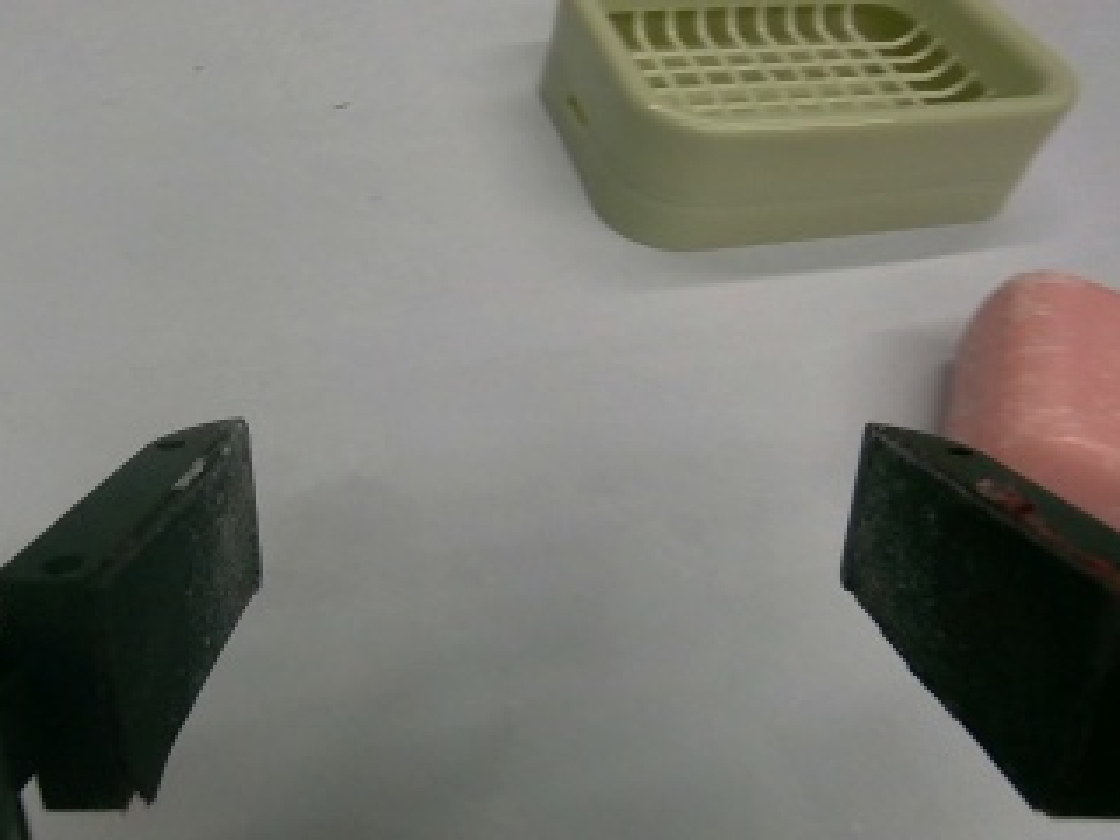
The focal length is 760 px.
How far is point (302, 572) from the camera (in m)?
0.135
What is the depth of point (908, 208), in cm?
19.6
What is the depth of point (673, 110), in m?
0.168
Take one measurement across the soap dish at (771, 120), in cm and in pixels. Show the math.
Physical span ~ 12.3 cm
Opposite edges: (558, 124), (1055, 124)
Span in the image = 1055 - 558 = 497 px
